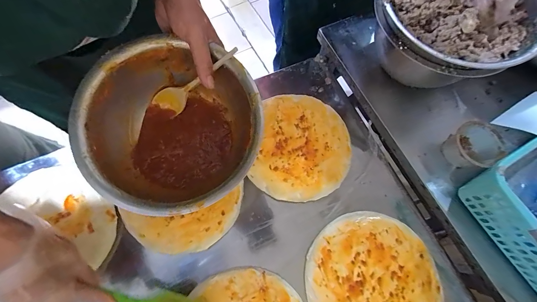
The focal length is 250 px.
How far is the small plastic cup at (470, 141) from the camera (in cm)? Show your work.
Endpoints: (441, 147), (505, 147)
Actual span ≈ 10.6 cm
Apparent span = 505 - 441 = 64 px
Distance = focal length * actual span / apparent span = 250 * 10.6 / 64 = 41.4 cm
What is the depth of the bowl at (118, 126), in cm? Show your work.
Endpoints: (68, 125), (263, 125)
Actual span ≈ 23.1 cm
Apparent span = 263 - 68 = 195 px
Distance = focal length * actual span / apparent span = 250 * 23.1 / 195 = 29.6 cm
